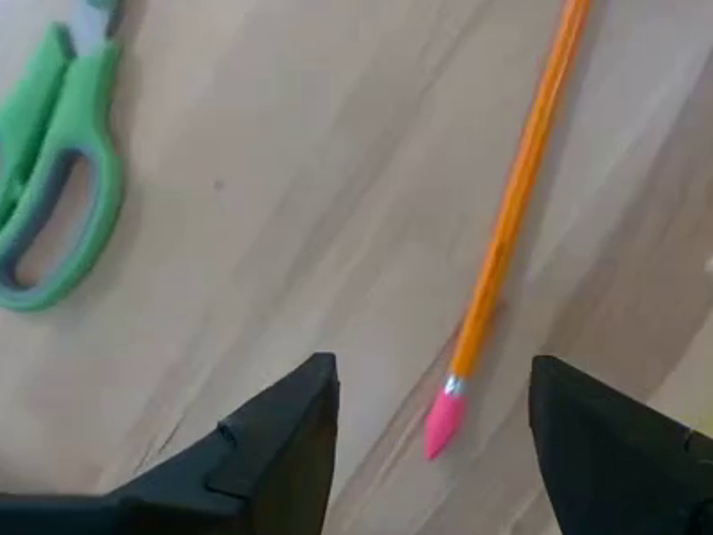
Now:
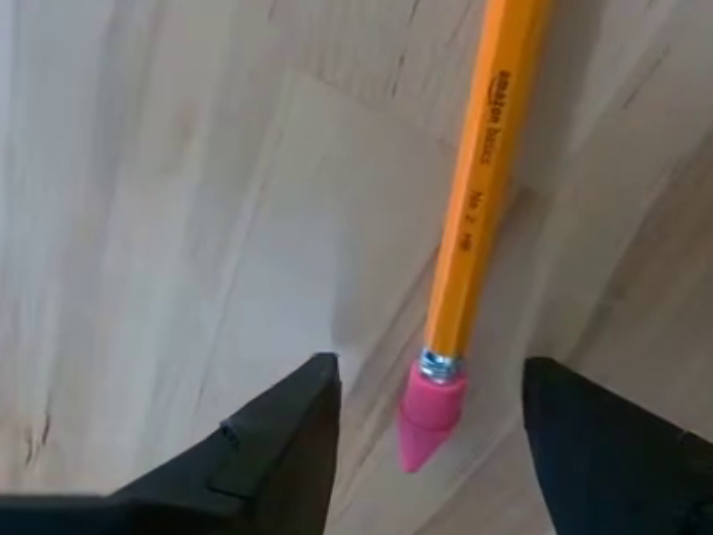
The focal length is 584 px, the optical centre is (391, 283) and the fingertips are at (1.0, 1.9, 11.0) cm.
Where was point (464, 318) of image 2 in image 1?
[473, 355]
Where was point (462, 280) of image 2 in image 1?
[475, 335]
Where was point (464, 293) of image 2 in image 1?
[475, 341]
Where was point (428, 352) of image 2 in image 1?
[452, 376]
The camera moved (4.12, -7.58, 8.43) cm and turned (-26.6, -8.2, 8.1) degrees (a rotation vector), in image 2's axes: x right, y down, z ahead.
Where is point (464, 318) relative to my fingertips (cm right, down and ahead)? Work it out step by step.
Same point in image 1: (473, 355)
Lens distortion: small
With the camera's turn undone = (473, 355) rotated by (26.6, 8.2, -8.1) degrees = (559, 53)
Shift in y = 53 − 318 = -265 px
Pixels from centre = 53 − 283 = -230 px
Depth = (focal length × move down − pixels from centre × move ahead) ÷ shift = (584 × (-7.58) − (-230) × 8.43) ÷ (-265) = (-4426.72 − (-1938.9)) ÷ (-265) = -2487.82 ÷ (-265) = 9.4 cm
Right of the camera = (x − centre x) × depth ÷ focal length = (464 − 391) × 9.4 ÷ 584 = 1.2 cm
Down from the camera = (y − centre y) × depth ÷ focal length = (318 − 283) × 9.4 ÷ 584 = 0.6 cm
Offset = (right, down, depth) − fingertips = (1.2, 0.6, 9.4) − (1.0, 1.9, 11.0) = (0.2, -1.3, -1.6) cm
Would closing now pinch that exact spot? maybe
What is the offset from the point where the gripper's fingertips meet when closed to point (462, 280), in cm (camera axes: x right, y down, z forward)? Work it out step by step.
Same point in image 1: (475, 335)
Lens distortion: small
With the camera's turn undone = (475, 335) rotated by (26.6, 8.2, -8.1) degrees = (561, 29)
Shift in y = 29 − 280 = -251 px
Pixels from centre = 29 − 283 = -254 px
Depth = (focal length × move down − pixels from centre × move ahead) ÷ shift = (584 × (-7.58) − (-254) × 8.43) ÷ (-251) = (-4426.72 − (-2141.22)) ÷ (-251) = -2285.5 ÷ (-251) = 9.1 cm
Right of the camera = (x − centre x) × depth ÷ focal length = (462 − 391) × 9.1 ÷ 584 = 1.1 cm
Down from the camera = (y − centre y) × depth ÷ focal length = (280 − 283) × 9.1 ÷ 584 = 0.0 cm
Offset = (right, down, depth) − fingertips = (1.1, 0.0, 9.1) − (1.0, 1.9, 11.0) = (0.1, -1.9, -1.9) cm
Would closing now pinch that exact spot? no
